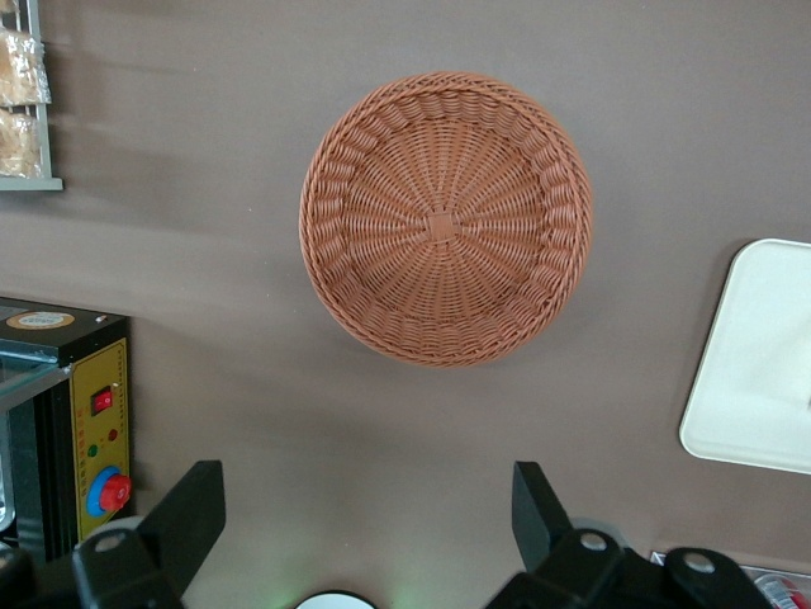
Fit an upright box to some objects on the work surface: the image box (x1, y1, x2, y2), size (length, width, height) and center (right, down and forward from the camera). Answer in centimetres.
1. brown wicker basket: [300, 72, 592, 367], [28.3, 27.9, 5.9], [4.0, -8.0, 51.8] cm

